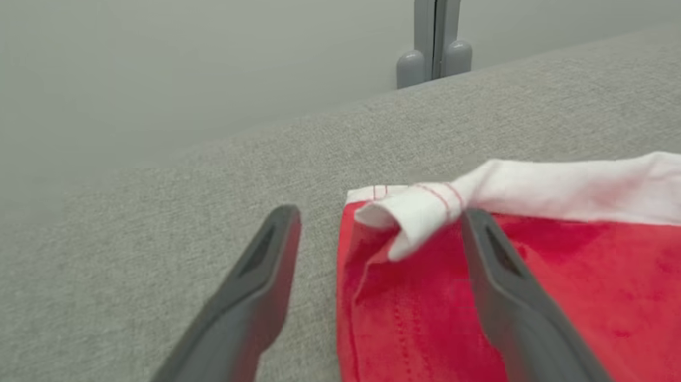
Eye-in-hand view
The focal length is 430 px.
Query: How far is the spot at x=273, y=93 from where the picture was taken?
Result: ~20.7 in
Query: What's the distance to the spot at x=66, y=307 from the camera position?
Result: ~6.5 in
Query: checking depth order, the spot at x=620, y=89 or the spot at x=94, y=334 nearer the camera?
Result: the spot at x=94, y=334
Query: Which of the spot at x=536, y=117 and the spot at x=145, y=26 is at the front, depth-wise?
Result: the spot at x=536, y=117
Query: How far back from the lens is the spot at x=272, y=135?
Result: ~9.3 in
